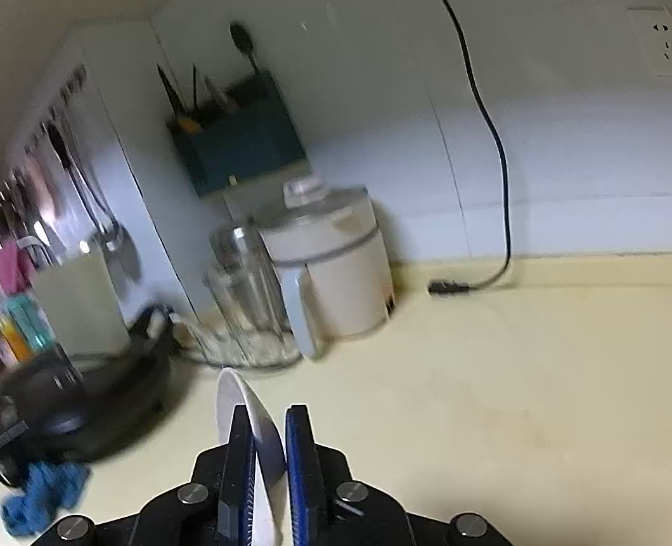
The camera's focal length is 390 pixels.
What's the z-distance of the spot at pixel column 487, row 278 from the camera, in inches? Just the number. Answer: 22.3
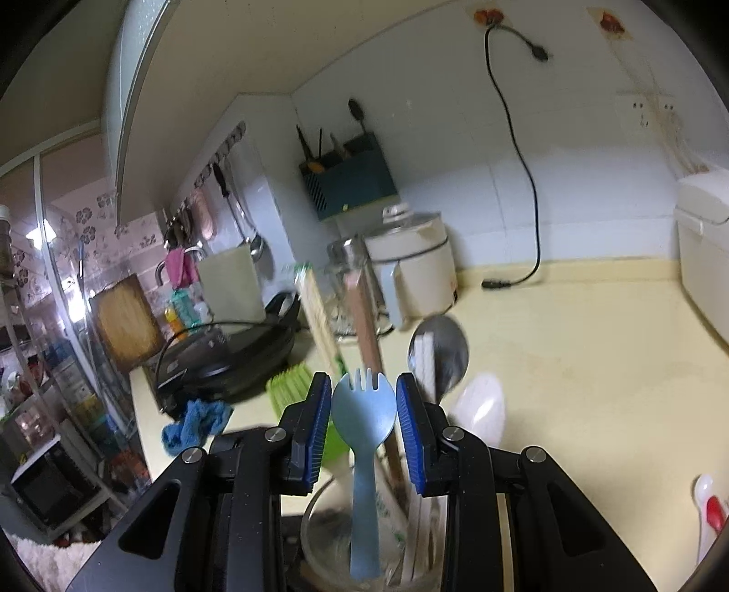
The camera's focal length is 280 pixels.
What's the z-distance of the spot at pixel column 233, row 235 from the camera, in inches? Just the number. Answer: 32.2
